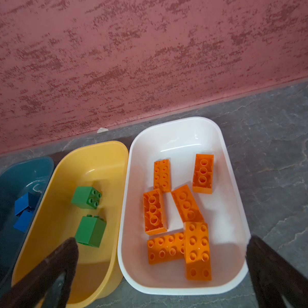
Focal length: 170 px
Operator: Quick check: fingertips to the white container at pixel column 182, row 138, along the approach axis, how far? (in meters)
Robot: 0.259 meters.
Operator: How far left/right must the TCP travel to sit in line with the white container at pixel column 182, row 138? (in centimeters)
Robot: Right 5.0 centimeters.
